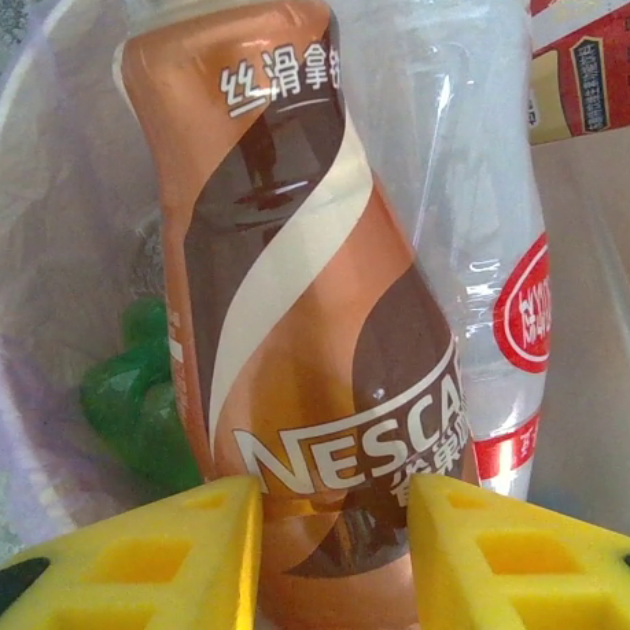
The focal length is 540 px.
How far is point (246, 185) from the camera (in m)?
0.083
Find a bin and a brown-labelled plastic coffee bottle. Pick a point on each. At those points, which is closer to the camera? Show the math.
Bin: pixel (32, 246), depth ≈ 13.1 cm
Brown-labelled plastic coffee bottle: pixel (306, 357), depth ≈ 8.2 cm
Depths: 8.2 < 13.1
Closer to the camera: brown-labelled plastic coffee bottle
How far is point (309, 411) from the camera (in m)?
0.082
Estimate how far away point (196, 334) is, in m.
0.088
